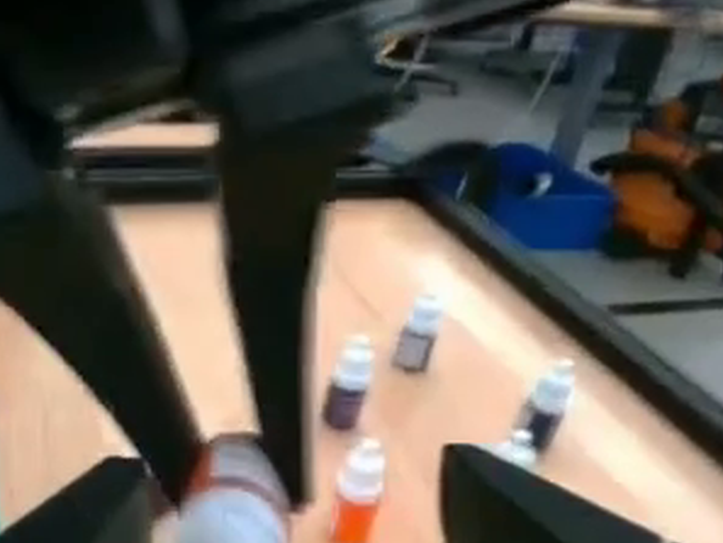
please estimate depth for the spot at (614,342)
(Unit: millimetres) ~495 mm
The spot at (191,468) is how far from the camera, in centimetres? ~14.0 cm
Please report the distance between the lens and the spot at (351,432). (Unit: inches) ~15.4 in
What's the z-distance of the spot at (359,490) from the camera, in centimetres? ~31.0 cm
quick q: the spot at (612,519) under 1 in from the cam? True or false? false
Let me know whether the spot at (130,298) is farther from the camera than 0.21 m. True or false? false
